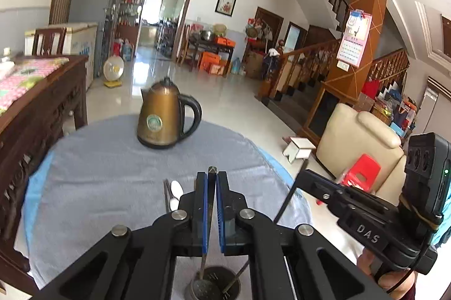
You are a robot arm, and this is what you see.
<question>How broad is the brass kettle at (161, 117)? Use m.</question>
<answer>Something like 0.207 meters.</answer>
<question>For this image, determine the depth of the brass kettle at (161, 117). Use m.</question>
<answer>It's about 0.593 meters away.</answer>
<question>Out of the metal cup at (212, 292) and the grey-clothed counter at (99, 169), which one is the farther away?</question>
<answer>The grey-clothed counter is farther.</answer>
